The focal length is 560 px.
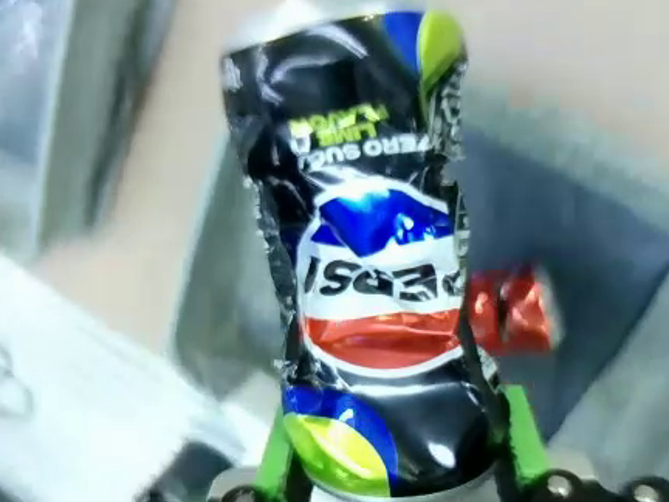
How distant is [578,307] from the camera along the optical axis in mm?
264

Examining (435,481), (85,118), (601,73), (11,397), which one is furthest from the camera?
(11,397)

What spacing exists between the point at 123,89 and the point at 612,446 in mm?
358

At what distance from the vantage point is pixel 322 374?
0.114 m

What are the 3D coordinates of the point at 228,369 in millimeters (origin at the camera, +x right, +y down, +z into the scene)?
(-65, 71, 334)

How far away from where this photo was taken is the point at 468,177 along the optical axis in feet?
0.898

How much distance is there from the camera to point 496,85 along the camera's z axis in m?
0.262

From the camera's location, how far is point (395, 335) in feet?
0.361

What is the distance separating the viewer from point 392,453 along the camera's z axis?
4.29 inches

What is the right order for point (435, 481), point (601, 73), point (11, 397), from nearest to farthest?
point (435, 481)
point (601, 73)
point (11, 397)

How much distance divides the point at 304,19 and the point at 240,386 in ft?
0.879

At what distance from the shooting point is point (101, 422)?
1.906 ft

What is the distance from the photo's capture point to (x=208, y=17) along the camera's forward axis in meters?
0.318

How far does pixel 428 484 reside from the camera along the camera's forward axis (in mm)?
109

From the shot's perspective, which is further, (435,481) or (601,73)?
(601,73)

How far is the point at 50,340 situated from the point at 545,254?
51.0 cm

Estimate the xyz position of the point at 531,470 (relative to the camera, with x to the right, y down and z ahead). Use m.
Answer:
(0.039, 0.043, 0.101)

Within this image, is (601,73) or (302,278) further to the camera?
(601,73)

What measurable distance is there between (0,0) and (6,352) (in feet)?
1.303

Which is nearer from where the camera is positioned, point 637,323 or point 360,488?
point 360,488

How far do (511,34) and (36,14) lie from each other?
12.93 inches

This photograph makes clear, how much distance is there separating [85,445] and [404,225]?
62.2 centimetres

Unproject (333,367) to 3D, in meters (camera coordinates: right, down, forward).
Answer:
(0.000, 0.024, 0.113)
